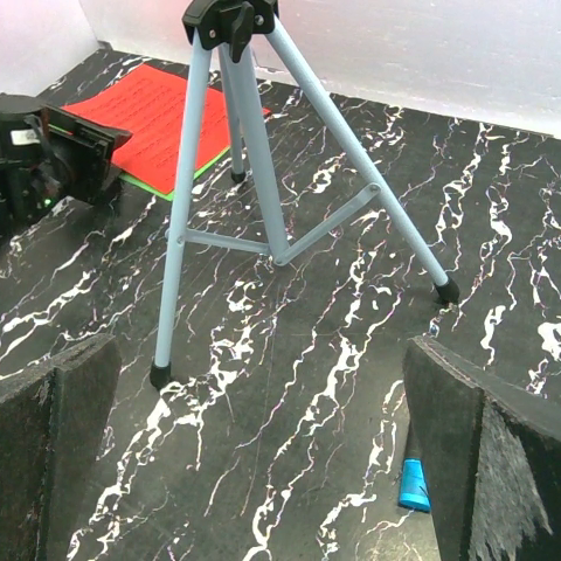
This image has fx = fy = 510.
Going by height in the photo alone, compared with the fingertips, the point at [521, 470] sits lower.
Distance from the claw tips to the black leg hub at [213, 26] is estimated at 24.7 cm.
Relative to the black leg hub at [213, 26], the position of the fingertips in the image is lower.
